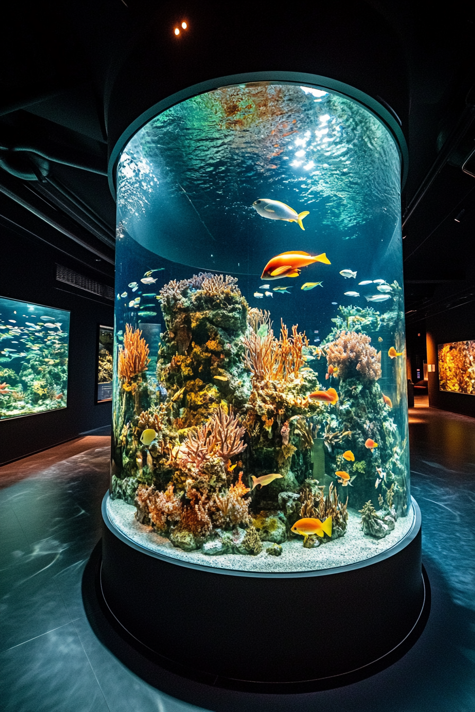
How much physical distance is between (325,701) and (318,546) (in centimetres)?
79

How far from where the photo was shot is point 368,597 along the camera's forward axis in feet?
6.87

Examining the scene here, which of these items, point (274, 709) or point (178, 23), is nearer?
point (274, 709)

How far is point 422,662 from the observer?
6.92 ft

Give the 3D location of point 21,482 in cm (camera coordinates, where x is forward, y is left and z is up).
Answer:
(568, 396, -232)

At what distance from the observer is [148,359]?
2.69 m

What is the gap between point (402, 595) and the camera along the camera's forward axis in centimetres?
229

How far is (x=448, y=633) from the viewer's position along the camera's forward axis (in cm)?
236

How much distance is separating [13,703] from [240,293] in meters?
2.98

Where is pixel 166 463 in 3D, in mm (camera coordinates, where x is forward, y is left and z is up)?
(2479, 570, -858)

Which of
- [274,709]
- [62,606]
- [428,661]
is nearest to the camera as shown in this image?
[274,709]

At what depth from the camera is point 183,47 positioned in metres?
2.22

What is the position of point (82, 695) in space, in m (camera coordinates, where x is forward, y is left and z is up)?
(1.88, 0.94, -2.06)

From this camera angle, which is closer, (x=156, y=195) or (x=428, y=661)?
(x=428, y=661)

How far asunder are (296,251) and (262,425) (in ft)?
4.42

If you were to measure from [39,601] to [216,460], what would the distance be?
212 cm

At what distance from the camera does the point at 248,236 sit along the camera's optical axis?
2521 millimetres

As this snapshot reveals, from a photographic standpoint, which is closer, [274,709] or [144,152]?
[274,709]

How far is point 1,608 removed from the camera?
2619 mm

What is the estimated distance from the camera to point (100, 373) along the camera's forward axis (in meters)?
10.4

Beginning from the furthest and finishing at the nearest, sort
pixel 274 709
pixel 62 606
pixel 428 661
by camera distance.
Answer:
1. pixel 62 606
2. pixel 428 661
3. pixel 274 709

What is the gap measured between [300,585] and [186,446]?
3.84ft

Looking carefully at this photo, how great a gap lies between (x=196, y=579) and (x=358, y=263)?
2.59m
